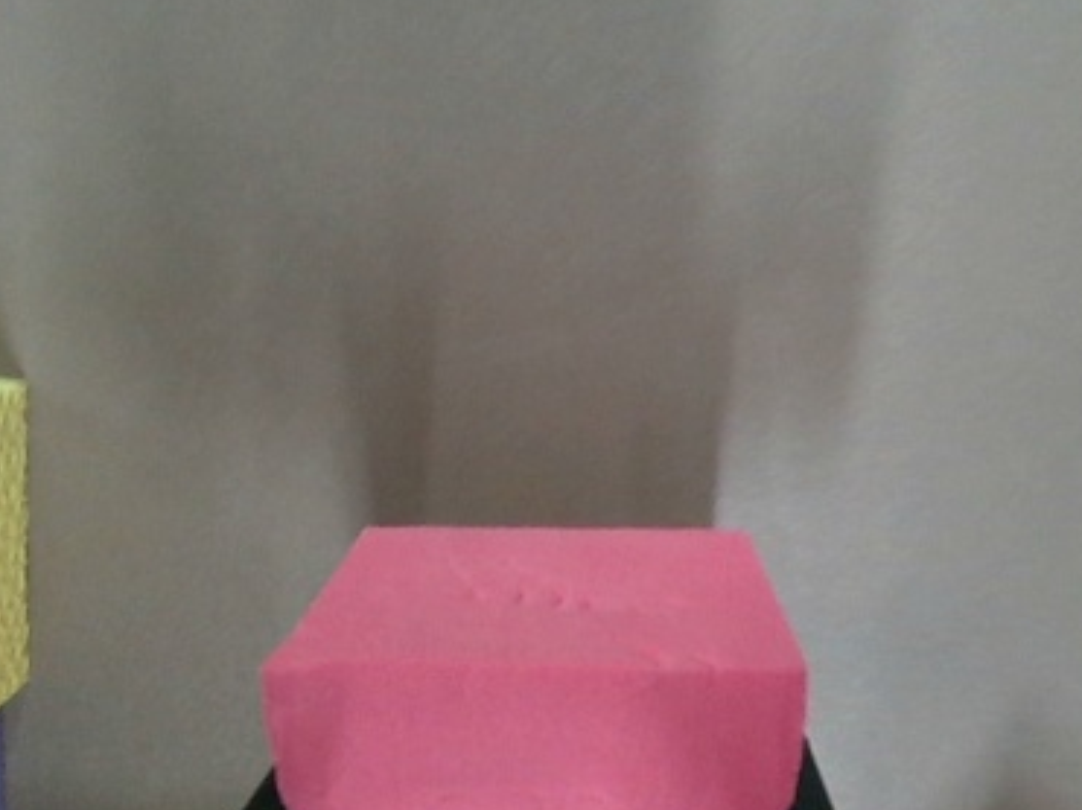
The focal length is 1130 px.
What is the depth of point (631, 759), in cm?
12.5
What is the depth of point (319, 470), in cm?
21.1
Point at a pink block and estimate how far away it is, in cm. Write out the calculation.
Location: (538, 726)
Endpoints: (290, 805), (788, 805)
Span in pixels = 788 - 290 = 498 px
Physical span: about 5.6 cm
Distance from the camera = focal length * physical span / span in pixels = 1130 * 5.6 / 498 = 12.7 cm
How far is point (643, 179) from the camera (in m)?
0.202
